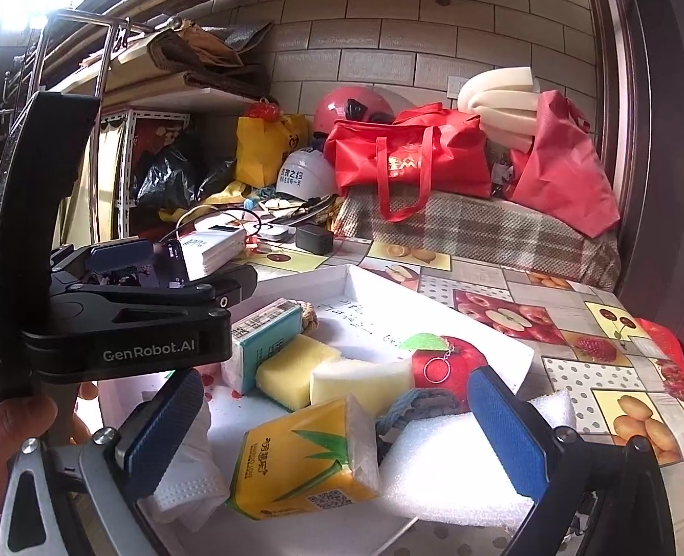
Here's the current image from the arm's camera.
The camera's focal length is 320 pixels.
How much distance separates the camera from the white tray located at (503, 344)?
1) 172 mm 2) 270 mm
2)
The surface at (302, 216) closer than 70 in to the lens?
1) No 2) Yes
2)
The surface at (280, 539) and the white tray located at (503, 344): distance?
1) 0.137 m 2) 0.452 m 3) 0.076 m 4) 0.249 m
4)
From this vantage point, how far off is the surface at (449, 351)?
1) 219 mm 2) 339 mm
1)
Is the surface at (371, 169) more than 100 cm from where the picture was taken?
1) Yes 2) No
2)
